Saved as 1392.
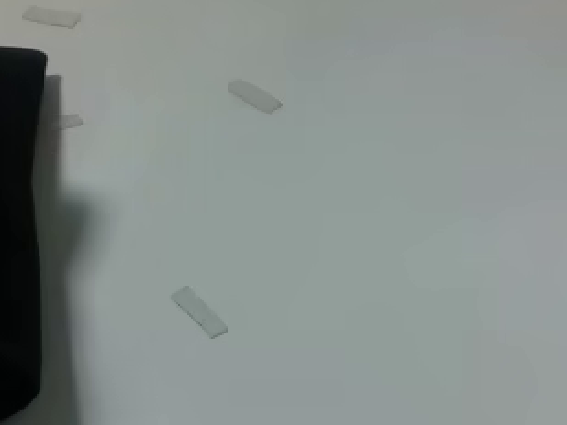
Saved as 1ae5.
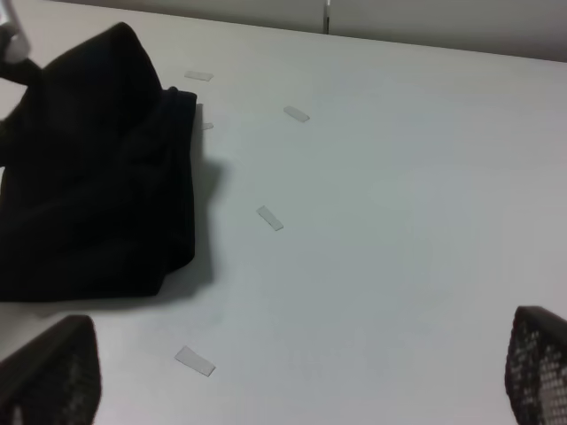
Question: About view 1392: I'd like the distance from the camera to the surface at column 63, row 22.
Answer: 60.4cm

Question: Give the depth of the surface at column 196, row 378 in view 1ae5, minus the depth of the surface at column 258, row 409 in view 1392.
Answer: -5.6cm

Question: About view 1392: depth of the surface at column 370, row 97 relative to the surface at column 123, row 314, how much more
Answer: 10.6cm

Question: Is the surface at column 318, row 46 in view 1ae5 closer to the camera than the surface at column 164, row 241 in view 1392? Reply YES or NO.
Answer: NO

